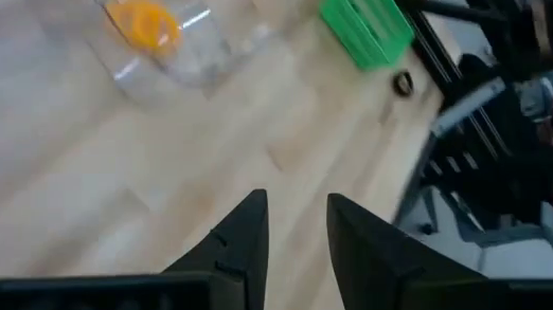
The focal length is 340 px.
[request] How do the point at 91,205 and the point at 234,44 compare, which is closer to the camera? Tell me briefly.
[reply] Going with the point at 91,205.
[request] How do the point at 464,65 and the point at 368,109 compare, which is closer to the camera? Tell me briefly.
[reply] Going with the point at 368,109.
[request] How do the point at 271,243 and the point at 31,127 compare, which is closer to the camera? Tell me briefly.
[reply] Going with the point at 31,127.
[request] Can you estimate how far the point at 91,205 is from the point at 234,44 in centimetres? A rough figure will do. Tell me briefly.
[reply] Straight line: 24 cm.
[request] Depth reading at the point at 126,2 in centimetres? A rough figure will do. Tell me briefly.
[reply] Approximately 34 cm.
